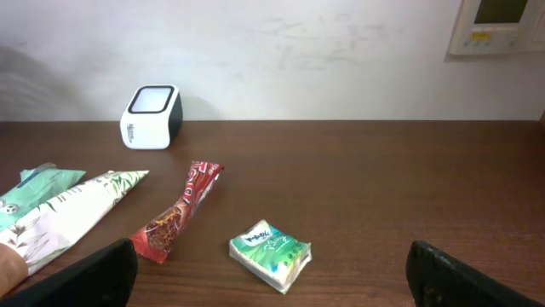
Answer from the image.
If this camera image were flipped horizontally twice, which side of the snack at x=154, y=238 would the teal packet at x=273, y=255 be on: left or right? -> right
If someone behind the camera can't find the teal packet at x=273, y=255, should I say check to the left or right of the snack at x=154, y=238? -> right
